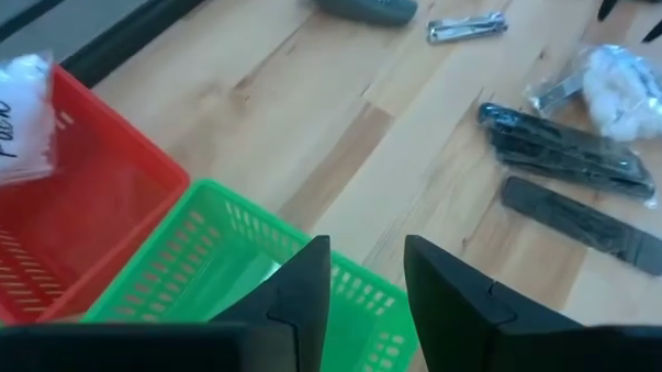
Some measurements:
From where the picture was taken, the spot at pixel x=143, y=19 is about 319 mm away.
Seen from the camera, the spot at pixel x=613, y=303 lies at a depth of 242 mm.
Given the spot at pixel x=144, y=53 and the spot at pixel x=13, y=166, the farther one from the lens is the spot at pixel x=144, y=53.
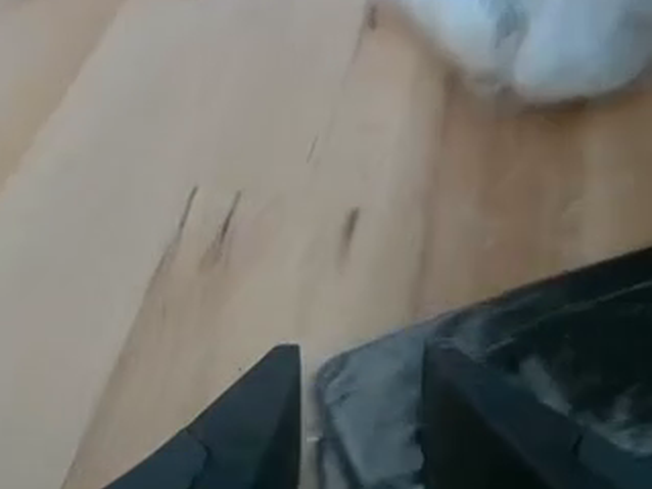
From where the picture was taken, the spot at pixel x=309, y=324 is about 131 mm away.
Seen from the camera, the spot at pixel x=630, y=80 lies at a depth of 173 mm.
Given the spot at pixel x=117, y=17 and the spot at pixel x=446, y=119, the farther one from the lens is the spot at pixel x=117, y=17.
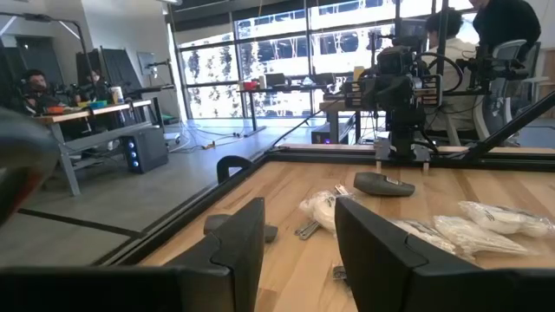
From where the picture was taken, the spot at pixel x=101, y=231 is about 2215 mm away.
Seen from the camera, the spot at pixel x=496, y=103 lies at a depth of 1801 mm.
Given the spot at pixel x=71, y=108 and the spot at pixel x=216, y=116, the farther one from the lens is the spot at pixel x=216, y=116.
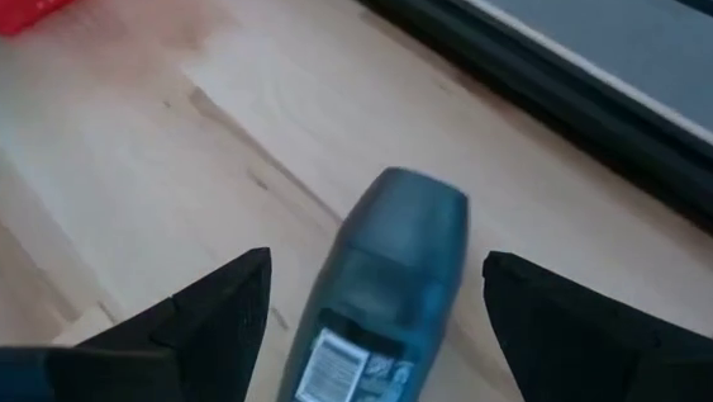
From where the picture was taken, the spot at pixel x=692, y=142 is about 164 mm away.
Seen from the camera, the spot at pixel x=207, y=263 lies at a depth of 167 mm.
